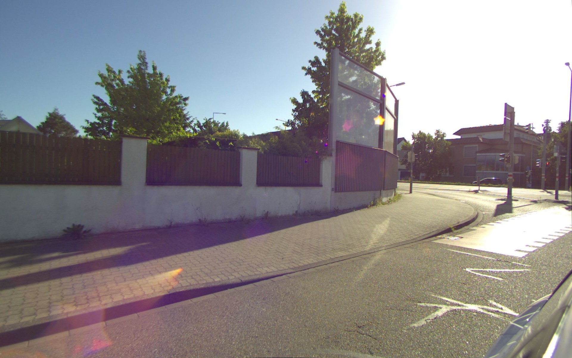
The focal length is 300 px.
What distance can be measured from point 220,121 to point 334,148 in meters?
33.3

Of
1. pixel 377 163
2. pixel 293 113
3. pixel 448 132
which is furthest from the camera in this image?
pixel 448 132

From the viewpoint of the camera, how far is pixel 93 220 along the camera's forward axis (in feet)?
20.0

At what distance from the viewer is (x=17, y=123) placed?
5688 millimetres

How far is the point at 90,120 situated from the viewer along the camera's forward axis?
1429 cm

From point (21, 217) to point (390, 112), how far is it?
47.3ft

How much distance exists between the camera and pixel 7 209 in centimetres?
528

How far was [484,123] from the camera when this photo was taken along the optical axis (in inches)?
2534

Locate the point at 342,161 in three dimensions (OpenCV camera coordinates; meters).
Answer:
(2.17, -0.47, 10.60)

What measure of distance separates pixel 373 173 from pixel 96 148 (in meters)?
9.86

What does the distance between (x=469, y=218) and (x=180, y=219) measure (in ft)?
30.2

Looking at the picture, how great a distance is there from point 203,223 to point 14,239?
3.53 meters

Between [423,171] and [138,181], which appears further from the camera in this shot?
[423,171]

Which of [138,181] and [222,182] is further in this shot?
[222,182]

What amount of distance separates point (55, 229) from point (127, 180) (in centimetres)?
153

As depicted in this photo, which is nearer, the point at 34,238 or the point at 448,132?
the point at 34,238

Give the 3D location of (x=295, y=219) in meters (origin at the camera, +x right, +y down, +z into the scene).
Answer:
(0.40, 1.23, 8.66)

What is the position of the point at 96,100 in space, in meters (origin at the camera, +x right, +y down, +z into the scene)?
(-9.09, -3.54, 14.45)

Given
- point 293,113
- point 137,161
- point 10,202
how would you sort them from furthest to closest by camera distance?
point 293,113 → point 137,161 → point 10,202

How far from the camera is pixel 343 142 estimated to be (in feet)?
34.7

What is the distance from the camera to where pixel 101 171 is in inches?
244

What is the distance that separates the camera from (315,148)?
34.5 feet

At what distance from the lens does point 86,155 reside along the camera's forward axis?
19.8 feet
